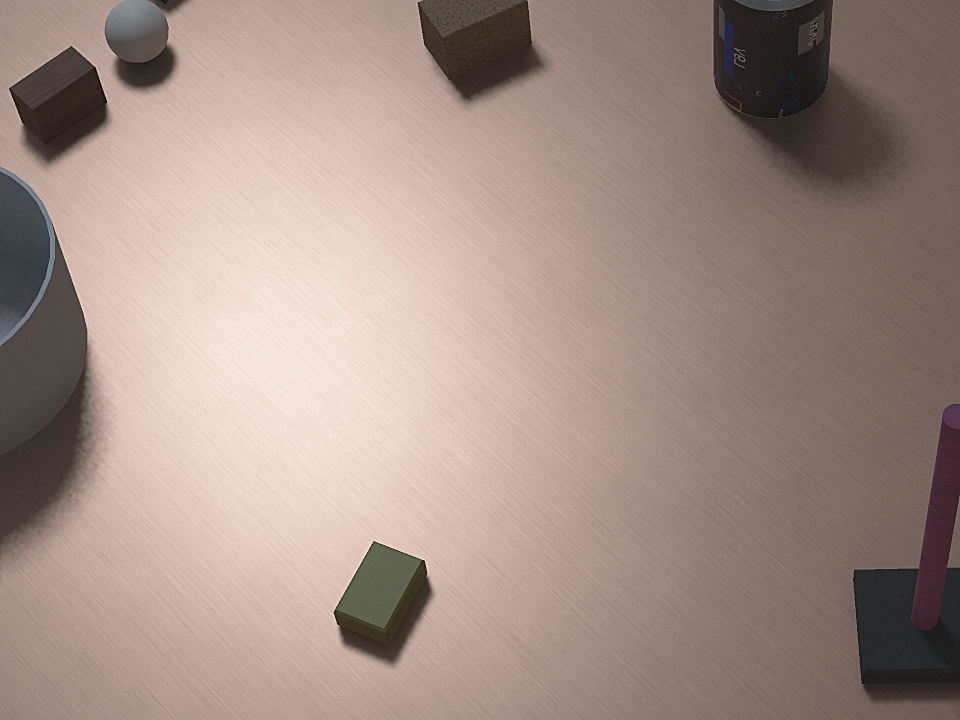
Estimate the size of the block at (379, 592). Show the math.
Actual size ~ 5.2 cm
Opposite edges: (358, 632), (402, 552)
Apparent size = sqrt((402 - 358)**2 + (632 - 552)**2) = 91 px
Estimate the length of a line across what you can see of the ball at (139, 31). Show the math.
Actual size ~ 4.2 cm
Opposite edges: (105, 31), (168, 31)
Apparent size = 168 - 105 = 63 px
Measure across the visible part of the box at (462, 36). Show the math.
Actual size ~ 7.0 cm
Opposite edges: (424, 41), (530, 30)
Apparent size = sqrt((530 - 424)**2 + (41 - 30)**2) = 107 px
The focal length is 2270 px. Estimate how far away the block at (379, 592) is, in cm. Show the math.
Depth = focal length * actual size / apparent size = 2270 * 5.2 / 91 = 129.7 cm
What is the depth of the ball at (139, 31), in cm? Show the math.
Depth = focal length * actual size / apparent size = 2270 * 4.2 / 63 = 151.3 cm
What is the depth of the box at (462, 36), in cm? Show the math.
Depth = focal length * actual size / apparent size = 2270 * 7.0 / 107 = 148.5 cm
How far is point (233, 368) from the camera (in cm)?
138.8
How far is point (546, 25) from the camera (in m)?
1.52
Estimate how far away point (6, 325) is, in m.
1.42
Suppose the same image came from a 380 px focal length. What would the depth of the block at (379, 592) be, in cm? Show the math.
Depth = focal length * actual size / apparent size = 380 * 5.2 / 91 = 21.7 cm
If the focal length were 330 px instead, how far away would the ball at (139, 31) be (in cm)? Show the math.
Depth = focal length * actual size / apparent size = 330 * 4.2 / 63 = 22.0 cm
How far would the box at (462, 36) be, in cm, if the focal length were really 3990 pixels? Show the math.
Depth = focal length * actual size / apparent size = 3990 * 7.0 / 107 = 261.0 cm
